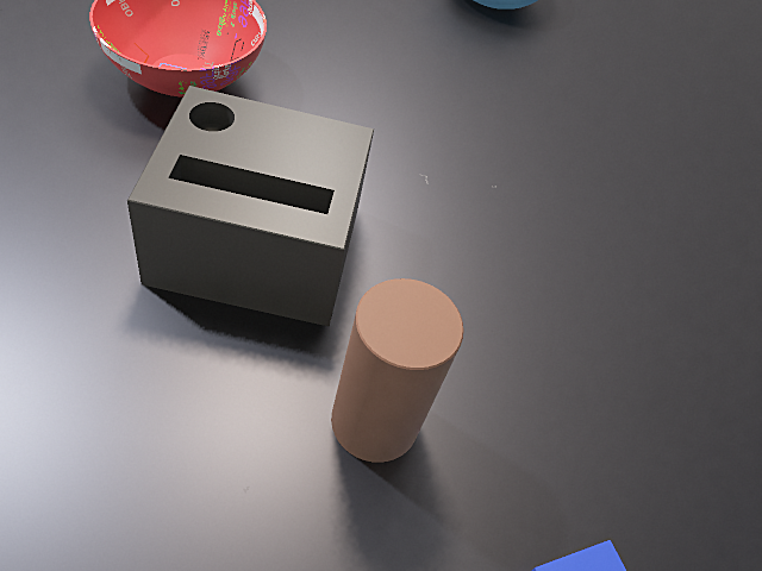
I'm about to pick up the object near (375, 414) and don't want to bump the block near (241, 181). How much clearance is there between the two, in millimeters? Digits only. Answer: 36
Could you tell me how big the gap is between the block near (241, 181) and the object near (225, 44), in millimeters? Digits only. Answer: 37
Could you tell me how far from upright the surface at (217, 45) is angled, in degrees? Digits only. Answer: 49
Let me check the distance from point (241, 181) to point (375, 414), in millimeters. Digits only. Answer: 133
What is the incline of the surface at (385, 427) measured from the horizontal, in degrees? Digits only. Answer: 90
